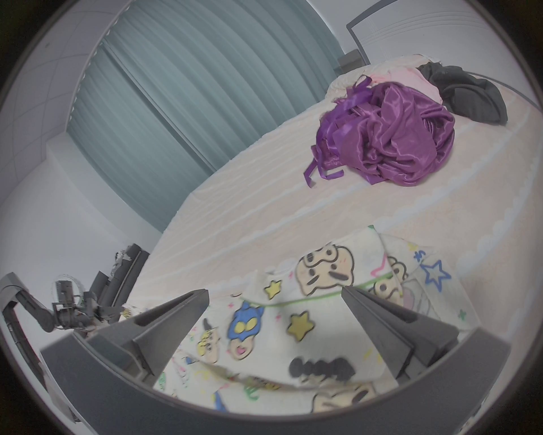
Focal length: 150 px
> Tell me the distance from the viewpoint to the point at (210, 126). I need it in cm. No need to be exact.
120
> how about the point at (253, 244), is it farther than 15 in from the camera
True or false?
false
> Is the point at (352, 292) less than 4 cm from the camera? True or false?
false
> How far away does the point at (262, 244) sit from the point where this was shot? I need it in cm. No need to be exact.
22
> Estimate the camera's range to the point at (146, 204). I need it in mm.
1733
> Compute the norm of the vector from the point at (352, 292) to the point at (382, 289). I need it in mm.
25
